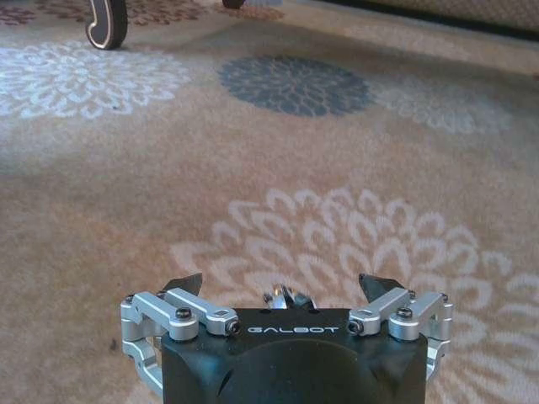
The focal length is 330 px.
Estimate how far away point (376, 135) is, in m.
0.625
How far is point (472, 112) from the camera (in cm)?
76.0
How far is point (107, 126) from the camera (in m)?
0.553
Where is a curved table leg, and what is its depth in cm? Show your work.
Position in the image: (105, 21)
Opposite edges: (88, 25), (127, 25)
Span in the image = 127 − 88 = 39 px
Physical span ≈ 9.2 cm
Depth = focal length × physical span ÷ span in the image = 330 × 9.2 ÷ 39 = 77.8 cm
